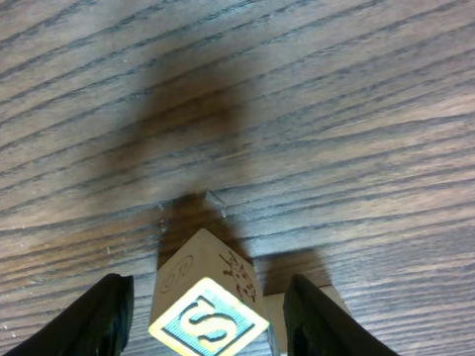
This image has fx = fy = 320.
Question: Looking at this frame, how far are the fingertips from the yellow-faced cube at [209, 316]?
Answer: 0.016 m

